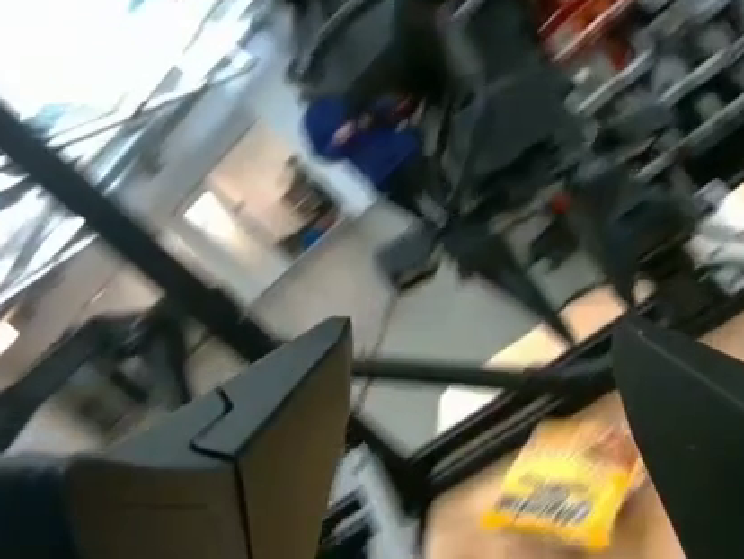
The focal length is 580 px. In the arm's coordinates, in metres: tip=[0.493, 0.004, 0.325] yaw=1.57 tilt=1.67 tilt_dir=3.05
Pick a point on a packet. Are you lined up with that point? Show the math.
Packet: pixel (575, 471)
Going straight down, the gripper lands: below the picture
Error right in the picture ~ -0.084 m
Error up in the picture ~ 0.315 m
Picture right, in the arm's axes = (cos(yaw), sin(yaw)) = (cos(1.57), sin(1.57)) = (0.001, 1.000)
Picture up, in the arm's axes = (-sin(yaw), cos(yaw)) = (-1.000, 0.001)
Move = error right * picture right + error up * picture up = -0.084 * (0.001, 1.000) + 0.315 * (-1.000, 0.001) = (-0.315, -0.084) m
Target = tip + move = (0.493, 0.004) + (-0.315, -0.084) = (0.178, -0.080) m
Distance to move = sqrt((-0.315)**2 + (-0.084)**2) = 0.326 m
Lined up (within 0.02 m)? 0.326 >= 0.02, so no
